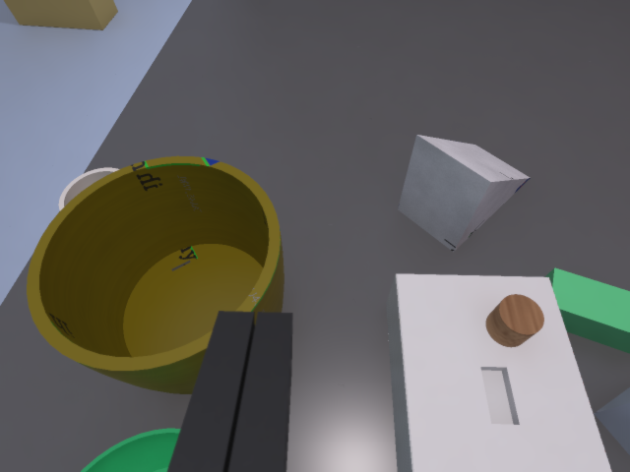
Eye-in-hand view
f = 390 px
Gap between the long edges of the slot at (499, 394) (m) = 0.01
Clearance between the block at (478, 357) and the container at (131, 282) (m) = 0.06
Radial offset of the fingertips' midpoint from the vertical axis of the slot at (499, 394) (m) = 0.09
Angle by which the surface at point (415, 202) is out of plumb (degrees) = 0
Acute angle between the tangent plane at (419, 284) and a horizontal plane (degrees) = 0
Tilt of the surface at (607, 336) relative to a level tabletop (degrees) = 90
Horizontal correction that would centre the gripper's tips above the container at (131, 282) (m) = 0.08
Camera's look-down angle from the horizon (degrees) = 57
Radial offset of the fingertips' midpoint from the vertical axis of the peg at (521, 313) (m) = 0.11
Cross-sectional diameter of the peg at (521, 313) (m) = 0.02
